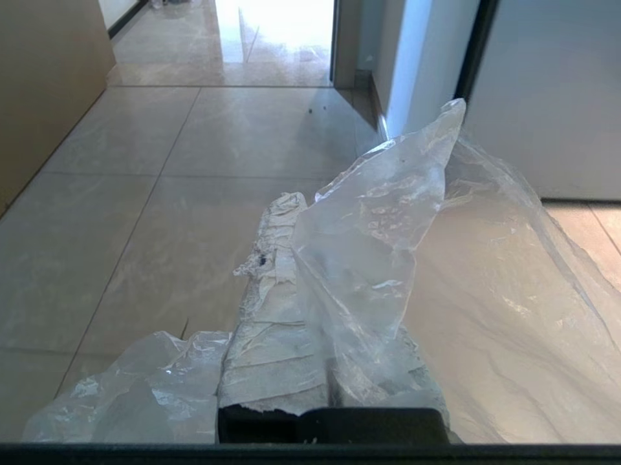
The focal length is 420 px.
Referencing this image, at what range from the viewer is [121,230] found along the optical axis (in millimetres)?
1076

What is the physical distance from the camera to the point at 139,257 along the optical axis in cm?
101.3

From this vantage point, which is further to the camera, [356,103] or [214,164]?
[356,103]

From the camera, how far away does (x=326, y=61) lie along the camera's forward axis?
1891 mm

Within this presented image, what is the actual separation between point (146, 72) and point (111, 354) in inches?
55.71

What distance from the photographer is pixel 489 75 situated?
3.145ft

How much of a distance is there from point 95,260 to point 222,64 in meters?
1.205

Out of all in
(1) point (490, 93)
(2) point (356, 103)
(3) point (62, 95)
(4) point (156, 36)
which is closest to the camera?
(1) point (490, 93)

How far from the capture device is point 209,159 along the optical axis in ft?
4.351

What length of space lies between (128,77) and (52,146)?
23.30 inches

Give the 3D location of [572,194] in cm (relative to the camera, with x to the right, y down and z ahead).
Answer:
(69.5, -10.3, 118.5)

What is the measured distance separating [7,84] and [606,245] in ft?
5.416

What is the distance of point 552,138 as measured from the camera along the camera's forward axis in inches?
42.01

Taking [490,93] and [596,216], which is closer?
[490,93]

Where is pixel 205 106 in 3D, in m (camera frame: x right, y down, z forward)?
(-0.407, -0.485, 1.578)

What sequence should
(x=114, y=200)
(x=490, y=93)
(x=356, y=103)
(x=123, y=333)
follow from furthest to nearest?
(x=356, y=103), (x=114, y=200), (x=490, y=93), (x=123, y=333)

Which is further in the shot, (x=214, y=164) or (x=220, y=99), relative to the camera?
(x=220, y=99)

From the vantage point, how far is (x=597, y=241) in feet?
3.639

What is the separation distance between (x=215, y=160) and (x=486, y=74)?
2.593 feet

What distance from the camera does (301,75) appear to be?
177.7 centimetres

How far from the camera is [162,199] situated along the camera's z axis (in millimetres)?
1175

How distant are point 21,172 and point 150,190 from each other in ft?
1.292

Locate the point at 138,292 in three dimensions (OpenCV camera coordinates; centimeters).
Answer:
(-39.9, 13.9, 93.6)
